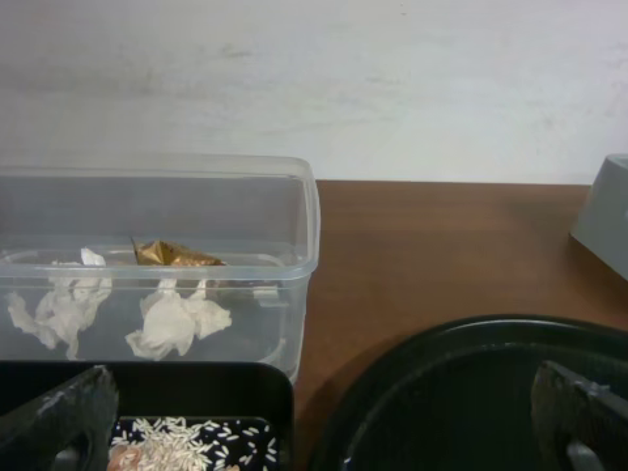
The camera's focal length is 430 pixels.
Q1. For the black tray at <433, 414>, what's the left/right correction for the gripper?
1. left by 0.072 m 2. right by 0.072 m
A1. 2. right by 0.072 m

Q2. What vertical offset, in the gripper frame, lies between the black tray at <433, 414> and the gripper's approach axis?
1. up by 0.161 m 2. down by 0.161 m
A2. 2. down by 0.161 m

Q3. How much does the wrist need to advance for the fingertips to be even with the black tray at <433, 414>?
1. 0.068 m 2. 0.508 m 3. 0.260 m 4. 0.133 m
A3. 4. 0.133 m

